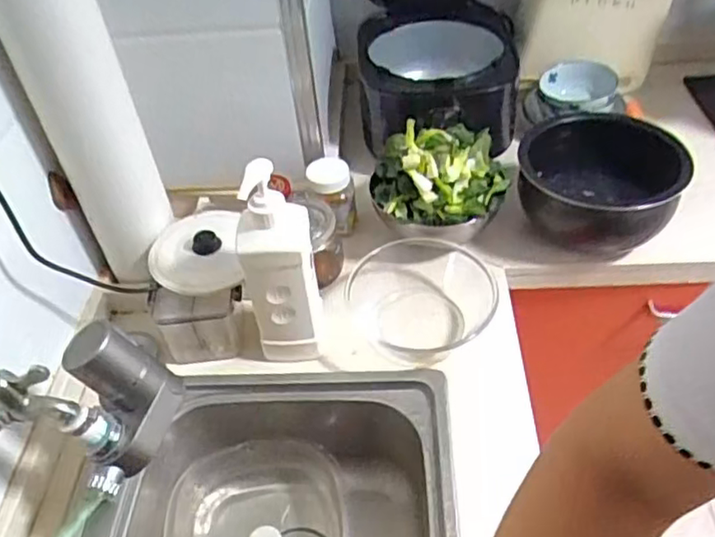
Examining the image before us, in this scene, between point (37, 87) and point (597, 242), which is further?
point (597, 242)

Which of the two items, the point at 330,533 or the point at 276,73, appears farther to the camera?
the point at 276,73

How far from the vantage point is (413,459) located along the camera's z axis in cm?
84.8

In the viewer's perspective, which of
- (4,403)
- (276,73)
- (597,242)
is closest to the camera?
(4,403)

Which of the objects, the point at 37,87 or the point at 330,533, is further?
the point at 330,533

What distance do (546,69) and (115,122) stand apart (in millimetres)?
697

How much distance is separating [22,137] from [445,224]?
1.769 feet

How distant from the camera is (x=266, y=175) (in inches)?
26.85

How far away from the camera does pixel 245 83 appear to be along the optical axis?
3.531 ft

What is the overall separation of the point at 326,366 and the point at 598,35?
735 mm

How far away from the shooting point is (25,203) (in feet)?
2.705

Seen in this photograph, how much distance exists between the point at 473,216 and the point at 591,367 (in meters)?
0.356

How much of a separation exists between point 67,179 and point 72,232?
0.243 feet

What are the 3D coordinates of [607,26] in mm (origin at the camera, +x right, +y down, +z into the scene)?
(422, -408, 1099)

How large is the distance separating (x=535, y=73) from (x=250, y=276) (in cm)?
66.7

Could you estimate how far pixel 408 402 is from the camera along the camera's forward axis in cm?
80.5

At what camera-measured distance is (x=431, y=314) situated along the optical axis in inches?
34.74

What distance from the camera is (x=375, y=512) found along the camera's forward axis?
0.858m

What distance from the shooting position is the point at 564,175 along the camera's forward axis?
3.223 ft

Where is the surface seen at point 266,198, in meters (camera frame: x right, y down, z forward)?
(-0.098, -0.075, 0.698)

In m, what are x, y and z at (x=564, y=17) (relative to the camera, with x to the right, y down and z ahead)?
(0.342, -0.414, 1.076)

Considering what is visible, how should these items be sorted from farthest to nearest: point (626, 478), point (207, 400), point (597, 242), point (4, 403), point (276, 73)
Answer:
point (276, 73)
point (597, 242)
point (207, 400)
point (4, 403)
point (626, 478)

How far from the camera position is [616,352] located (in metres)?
1.032
